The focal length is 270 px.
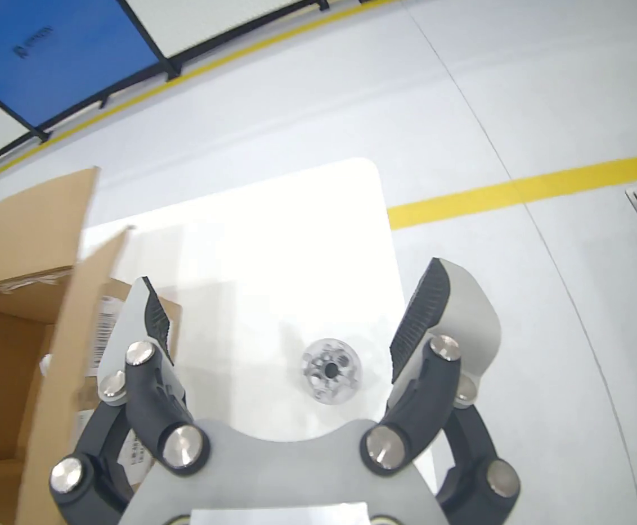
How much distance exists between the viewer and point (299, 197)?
15.73 inches

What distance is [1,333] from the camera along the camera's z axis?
36.4cm

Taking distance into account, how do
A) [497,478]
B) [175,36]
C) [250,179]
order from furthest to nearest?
[175,36] → [250,179] → [497,478]

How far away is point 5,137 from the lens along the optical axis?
79.84 inches

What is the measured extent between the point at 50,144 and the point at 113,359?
3.195 metres

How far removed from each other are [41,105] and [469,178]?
3181mm

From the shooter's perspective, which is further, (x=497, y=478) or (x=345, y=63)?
(x=345, y=63)

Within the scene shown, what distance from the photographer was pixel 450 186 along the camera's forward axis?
105.0 centimetres

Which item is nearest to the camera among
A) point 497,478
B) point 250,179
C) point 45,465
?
point 497,478

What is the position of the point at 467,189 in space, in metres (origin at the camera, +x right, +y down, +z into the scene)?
(0.549, -0.262, 1.026)

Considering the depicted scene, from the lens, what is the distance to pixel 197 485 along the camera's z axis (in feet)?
0.169

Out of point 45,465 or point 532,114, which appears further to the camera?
point 532,114

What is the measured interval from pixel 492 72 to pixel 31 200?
1.693 metres

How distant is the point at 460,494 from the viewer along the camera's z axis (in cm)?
6.8

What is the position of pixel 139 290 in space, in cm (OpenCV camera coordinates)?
(-7.0, 1.2, 10.0)

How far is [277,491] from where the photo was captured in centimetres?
5.2

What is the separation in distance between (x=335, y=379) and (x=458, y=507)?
0.193m

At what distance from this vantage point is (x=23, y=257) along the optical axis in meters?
0.265

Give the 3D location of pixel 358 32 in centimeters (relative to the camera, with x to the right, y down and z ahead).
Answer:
(25.0, -140.7, 158.3)

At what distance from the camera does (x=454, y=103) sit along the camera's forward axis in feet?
3.953

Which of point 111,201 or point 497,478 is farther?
point 111,201

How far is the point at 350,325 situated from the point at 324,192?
0.189 m

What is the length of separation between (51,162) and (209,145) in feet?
5.204
